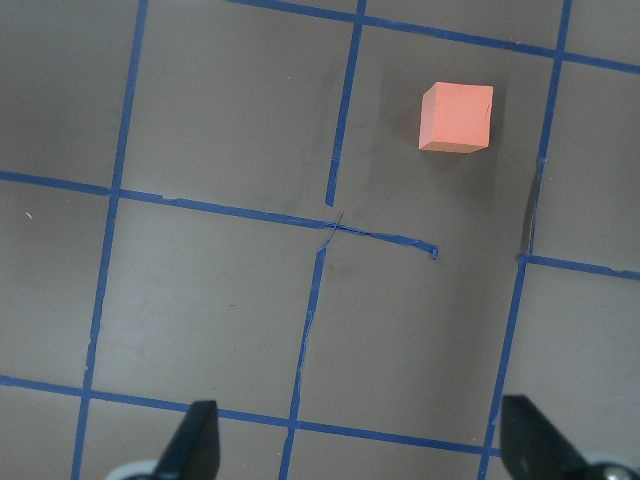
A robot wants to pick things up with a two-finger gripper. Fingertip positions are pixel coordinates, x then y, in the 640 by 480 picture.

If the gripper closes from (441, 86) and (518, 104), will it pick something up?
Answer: No

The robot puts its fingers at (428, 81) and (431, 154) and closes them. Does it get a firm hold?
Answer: Yes

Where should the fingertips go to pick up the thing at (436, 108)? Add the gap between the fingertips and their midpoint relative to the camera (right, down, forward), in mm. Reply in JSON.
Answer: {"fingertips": [[413, 118], [493, 121]], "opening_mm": 89, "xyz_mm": [145, -134, 509]}

